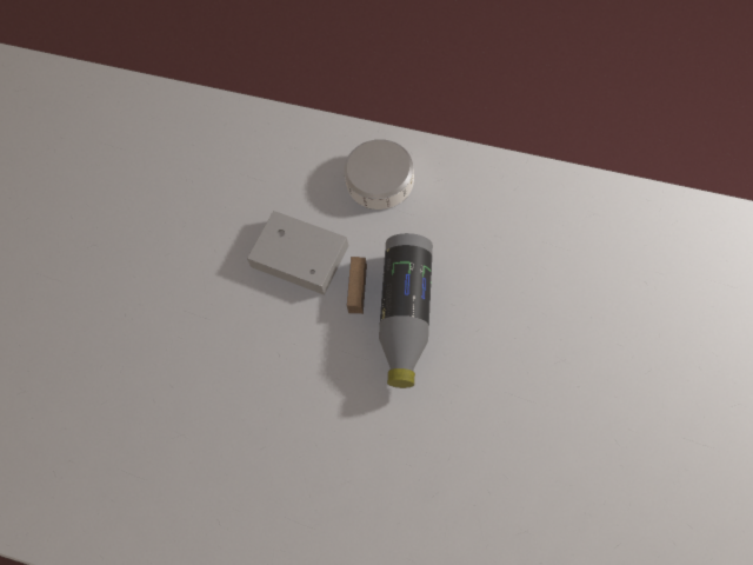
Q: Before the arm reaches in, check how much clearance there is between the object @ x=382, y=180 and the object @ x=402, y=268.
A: 6.0 centimeters.
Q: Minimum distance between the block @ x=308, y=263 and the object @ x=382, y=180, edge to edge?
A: 5.5 centimeters.
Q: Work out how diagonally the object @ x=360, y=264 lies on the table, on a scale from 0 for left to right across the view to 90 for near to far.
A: 86 deg.
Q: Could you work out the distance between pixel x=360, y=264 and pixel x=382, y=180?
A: 11.0 centimeters.
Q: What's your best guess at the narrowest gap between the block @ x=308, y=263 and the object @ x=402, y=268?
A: 4.8 centimeters.
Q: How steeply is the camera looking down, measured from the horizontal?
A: 65 deg.
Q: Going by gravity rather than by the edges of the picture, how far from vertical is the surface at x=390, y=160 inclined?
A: 90 deg.
